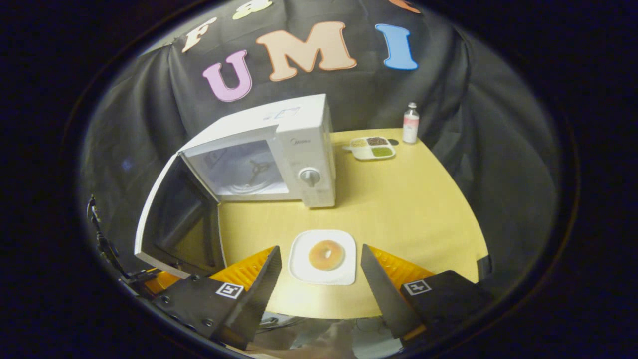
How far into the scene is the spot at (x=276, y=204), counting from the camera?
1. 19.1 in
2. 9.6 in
1.
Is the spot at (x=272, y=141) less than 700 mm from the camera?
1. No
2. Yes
2.
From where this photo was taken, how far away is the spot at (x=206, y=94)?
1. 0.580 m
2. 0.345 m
1.
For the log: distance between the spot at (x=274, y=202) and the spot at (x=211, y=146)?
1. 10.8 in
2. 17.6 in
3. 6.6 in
1.
